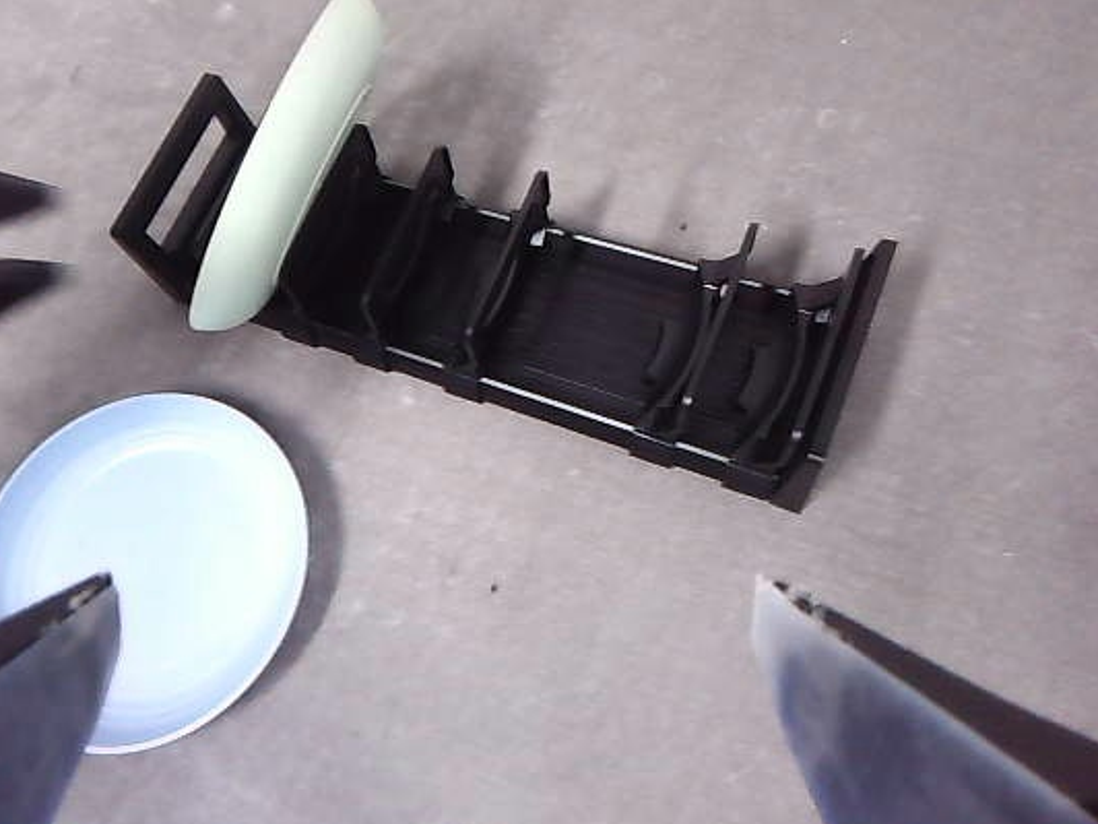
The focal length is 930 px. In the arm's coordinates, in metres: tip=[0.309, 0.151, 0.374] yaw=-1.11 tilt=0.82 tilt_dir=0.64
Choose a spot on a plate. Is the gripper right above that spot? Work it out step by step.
Plate: at (164, 492)
Where the gripper would land: (582, 782)
Offset right in the image: about -0.236 m
Offset up in the image: about 0.159 m
Image right, in the arm's axes = (cos(yaw), sin(yaw)) = (cos(-1.11), sin(-1.11)) = (0.445, -0.896)
Image up, in the arm's axes = (-sin(yaw), cos(yaw)) = (0.896, 0.445)
Move = offset right * image right + offset up * image up = -0.236 * (0.445, -0.896) + 0.159 * (0.896, 0.445) = (0.037, 0.282) m
Goal = tip + move = (0.309, 0.151) + (0.037, 0.282) = (0.346, 0.433) m
Length of the move = sqrt(0.037^2 + 0.282^2) = 0.284 m
Lined up (within 0.02 m)? 0.284 >= 0.02, so no
